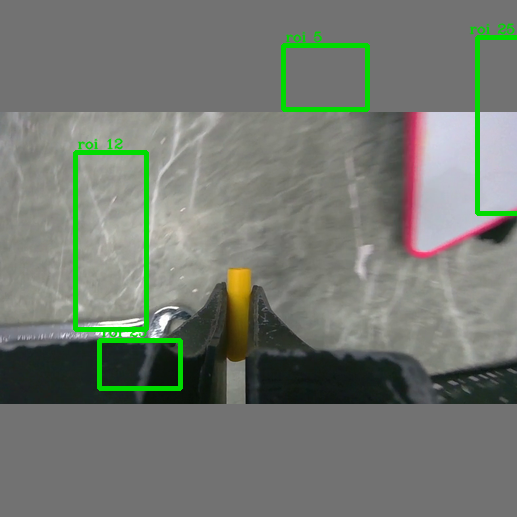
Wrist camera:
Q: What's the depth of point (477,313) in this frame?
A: 27.4 cm
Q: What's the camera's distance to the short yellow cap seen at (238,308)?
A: 12.3 cm
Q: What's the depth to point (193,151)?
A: 23.2 cm
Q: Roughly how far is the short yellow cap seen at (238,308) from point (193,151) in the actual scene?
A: 16.1 cm
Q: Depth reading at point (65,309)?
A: 22.9 cm
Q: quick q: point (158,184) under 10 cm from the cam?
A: nope
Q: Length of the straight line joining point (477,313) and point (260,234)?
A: 22.6 cm
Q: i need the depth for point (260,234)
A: 24.4 cm
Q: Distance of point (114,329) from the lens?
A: 23.0 cm
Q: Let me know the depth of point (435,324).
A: 27.0 cm
